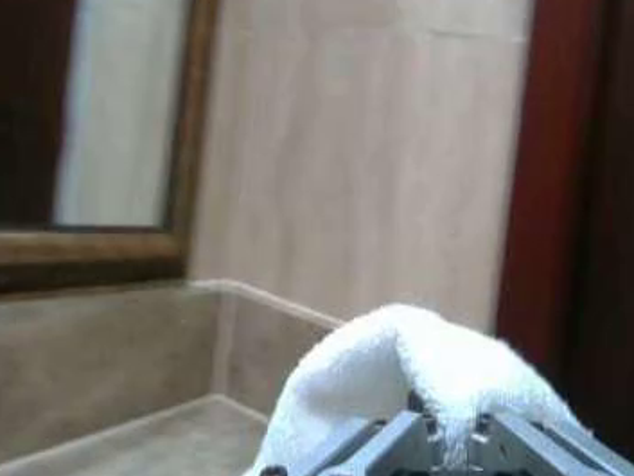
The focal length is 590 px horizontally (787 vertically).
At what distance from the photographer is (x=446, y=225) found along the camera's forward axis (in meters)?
0.68

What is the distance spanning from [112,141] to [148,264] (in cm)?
33.7

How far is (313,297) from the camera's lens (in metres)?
0.79

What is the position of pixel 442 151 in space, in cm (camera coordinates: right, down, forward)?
(15.3, -7.8, 68.6)

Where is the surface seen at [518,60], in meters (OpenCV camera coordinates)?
(0.230, -0.153, 0.635)

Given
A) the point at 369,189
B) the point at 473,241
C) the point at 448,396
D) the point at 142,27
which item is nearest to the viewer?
the point at 448,396

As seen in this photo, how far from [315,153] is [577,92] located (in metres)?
0.35

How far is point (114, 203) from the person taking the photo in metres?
0.96

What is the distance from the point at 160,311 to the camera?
72.1cm

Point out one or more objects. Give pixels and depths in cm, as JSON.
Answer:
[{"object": "towel", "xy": [385, 367], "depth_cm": 19.4}]

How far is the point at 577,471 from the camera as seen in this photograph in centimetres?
12.5

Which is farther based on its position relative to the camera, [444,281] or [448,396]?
[444,281]

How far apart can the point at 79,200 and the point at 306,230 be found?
40.3cm

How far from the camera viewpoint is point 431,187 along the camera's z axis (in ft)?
2.27

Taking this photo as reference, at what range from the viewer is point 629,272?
63.2 cm

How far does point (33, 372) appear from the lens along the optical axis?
60.6cm

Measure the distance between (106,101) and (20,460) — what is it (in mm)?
495

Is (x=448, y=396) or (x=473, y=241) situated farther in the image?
(x=473, y=241)
